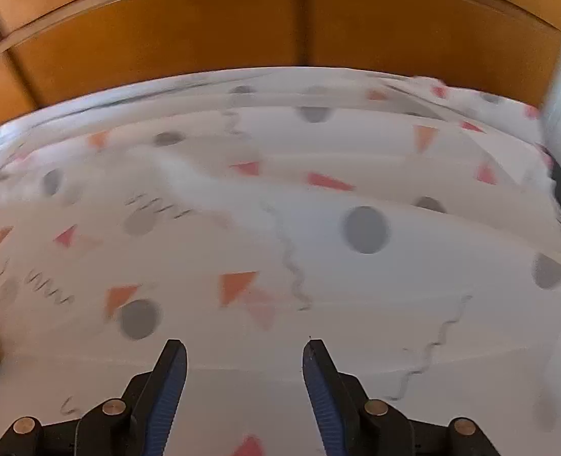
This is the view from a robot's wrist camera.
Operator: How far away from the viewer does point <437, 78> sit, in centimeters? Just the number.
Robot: 33.8
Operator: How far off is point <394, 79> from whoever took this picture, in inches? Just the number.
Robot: 12.5
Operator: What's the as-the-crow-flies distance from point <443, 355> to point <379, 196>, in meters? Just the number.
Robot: 0.132
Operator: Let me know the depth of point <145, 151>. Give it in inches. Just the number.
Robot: 10.6
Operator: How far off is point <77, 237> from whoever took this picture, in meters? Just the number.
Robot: 0.234
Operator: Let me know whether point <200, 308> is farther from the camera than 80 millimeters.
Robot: Yes.
